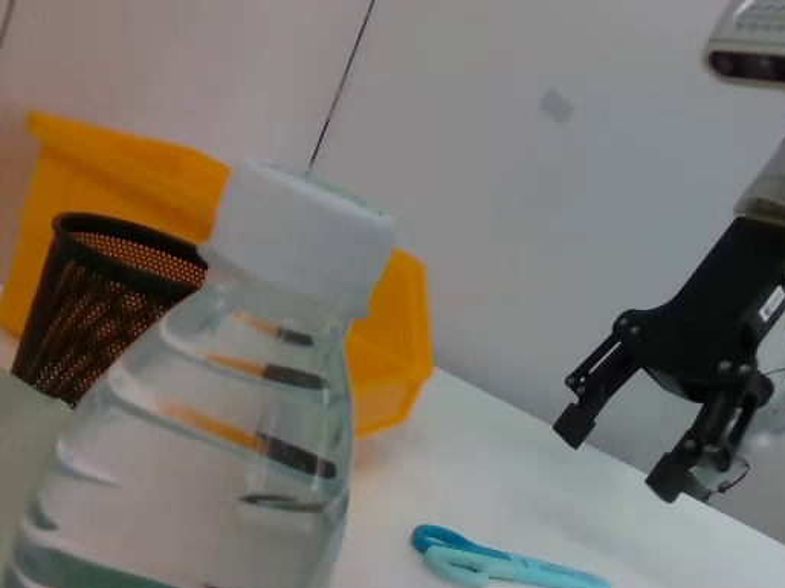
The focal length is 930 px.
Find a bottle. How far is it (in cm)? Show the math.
Position in the image: (200, 521)
Edge pixels: (70, 419), (342, 535)
Apparent size = sqrt((342 - 70)^2 + (535 - 419)^2) = 296 px
Real size ≈ 5.4 cm
Depth = focal length * real size / apparent size = 930 * 5.4 / 296 = 17.0 cm
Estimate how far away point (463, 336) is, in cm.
88.3
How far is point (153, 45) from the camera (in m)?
0.619
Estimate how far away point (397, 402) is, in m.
0.553
